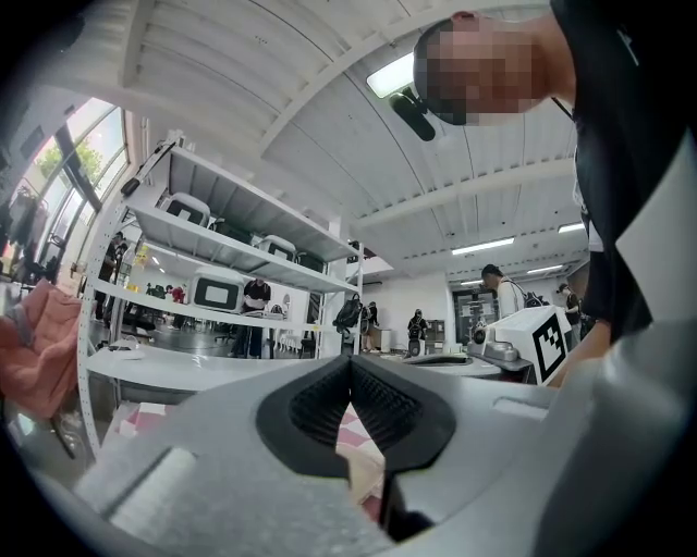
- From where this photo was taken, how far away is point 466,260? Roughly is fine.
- ~4.7 m.
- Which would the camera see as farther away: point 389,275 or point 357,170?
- Point 389,275.
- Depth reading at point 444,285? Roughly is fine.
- ~5.3 m.
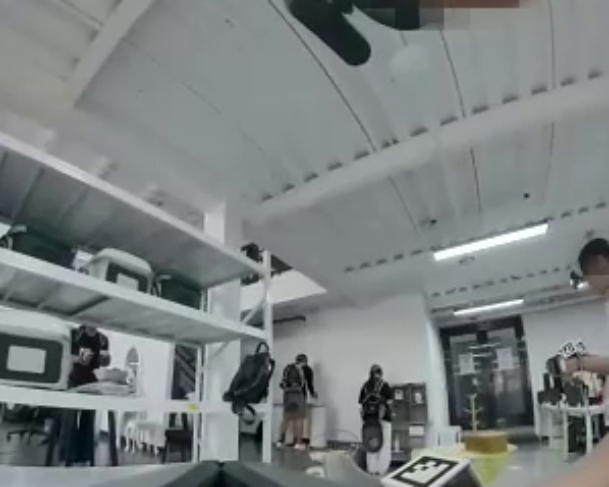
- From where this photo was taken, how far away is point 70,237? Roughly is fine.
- ~1.5 m.
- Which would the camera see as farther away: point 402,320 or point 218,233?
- Point 402,320.
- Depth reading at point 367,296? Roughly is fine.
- ~6.2 m.
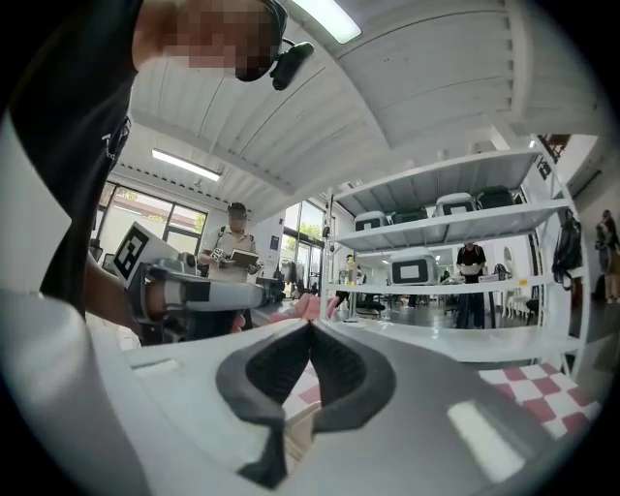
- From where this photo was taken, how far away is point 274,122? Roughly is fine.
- ~1.7 m.
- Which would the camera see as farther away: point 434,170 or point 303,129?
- Point 303,129.
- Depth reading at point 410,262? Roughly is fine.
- ~0.9 m.
